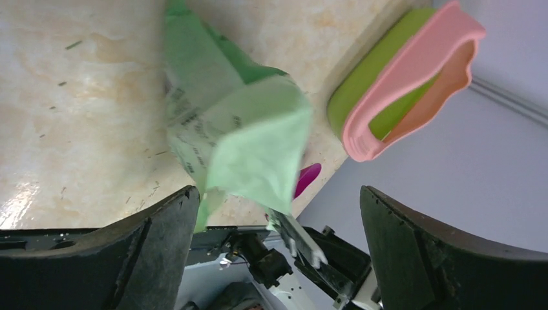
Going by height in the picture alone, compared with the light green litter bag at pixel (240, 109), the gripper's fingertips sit lower.
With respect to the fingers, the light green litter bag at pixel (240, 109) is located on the left.
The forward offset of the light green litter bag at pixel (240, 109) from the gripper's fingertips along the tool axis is 8cm.
